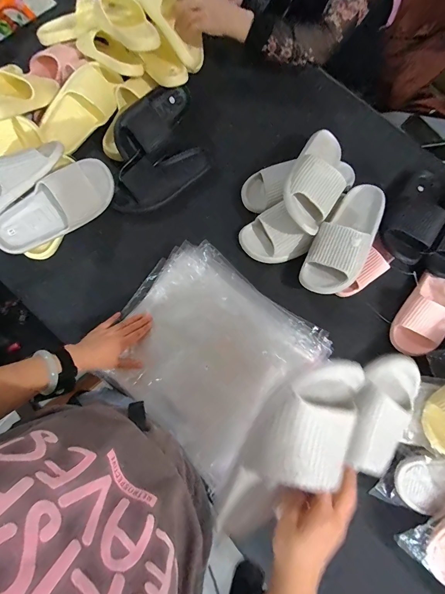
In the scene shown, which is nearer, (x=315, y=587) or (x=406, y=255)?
(x=315, y=587)

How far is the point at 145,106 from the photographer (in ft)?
2.319

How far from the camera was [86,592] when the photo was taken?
197mm

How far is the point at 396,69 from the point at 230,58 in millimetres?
752

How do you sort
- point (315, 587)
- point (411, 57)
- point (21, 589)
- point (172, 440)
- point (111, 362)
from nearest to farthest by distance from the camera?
point (21, 589) < point (315, 587) < point (172, 440) < point (111, 362) < point (411, 57)

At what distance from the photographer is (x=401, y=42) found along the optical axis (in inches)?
40.75

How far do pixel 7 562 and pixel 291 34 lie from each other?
0.973 meters

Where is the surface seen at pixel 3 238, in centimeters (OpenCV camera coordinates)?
(-45.2, -12.1, 61.1)

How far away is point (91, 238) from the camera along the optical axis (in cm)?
68.9

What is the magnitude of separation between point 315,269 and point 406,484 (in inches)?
16.74

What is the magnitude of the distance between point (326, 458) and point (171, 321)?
40.9cm

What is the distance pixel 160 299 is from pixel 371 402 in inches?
17.32

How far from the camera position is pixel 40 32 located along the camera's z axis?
78.3 cm

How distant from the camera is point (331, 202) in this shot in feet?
2.048

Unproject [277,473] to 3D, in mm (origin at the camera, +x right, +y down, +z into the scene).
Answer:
(57, 185, 310)

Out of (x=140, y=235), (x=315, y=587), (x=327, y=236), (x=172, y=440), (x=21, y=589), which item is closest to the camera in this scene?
(x=21, y=589)

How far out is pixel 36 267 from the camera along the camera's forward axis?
2.184 ft

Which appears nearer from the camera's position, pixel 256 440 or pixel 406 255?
pixel 256 440

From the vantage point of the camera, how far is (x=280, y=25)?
0.681 metres

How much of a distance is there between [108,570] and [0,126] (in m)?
0.806

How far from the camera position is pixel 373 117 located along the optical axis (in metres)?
0.778

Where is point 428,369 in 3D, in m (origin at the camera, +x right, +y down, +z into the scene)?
(0.424, 0.149, 0.608)
